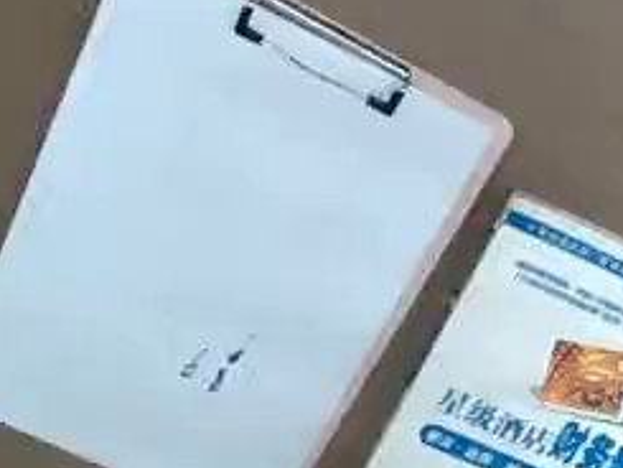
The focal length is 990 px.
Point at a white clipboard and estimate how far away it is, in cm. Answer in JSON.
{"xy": [253, 181], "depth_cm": 54.9}
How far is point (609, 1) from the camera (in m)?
0.52
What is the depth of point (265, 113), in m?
0.54
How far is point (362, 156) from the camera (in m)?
0.55
